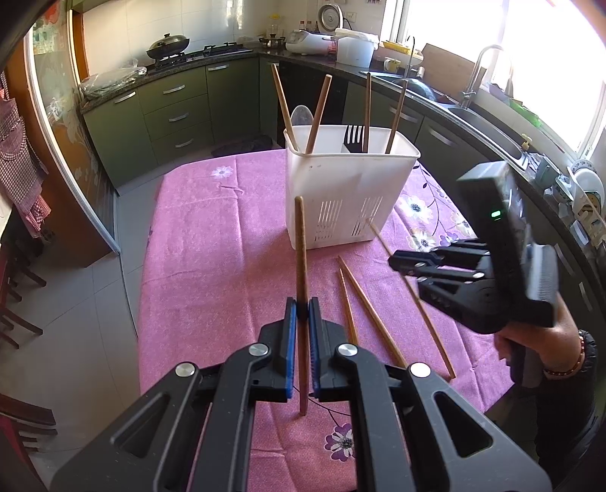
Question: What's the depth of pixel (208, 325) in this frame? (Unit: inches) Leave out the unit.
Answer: 10.0

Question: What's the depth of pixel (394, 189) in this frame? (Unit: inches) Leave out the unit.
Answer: 9.9

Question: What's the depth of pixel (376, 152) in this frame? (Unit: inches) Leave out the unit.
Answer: 10.5

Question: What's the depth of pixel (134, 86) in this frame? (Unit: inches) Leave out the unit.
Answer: 34.9

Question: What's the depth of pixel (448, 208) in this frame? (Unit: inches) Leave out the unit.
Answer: 16.2

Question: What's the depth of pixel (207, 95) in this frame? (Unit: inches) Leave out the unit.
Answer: 49.9

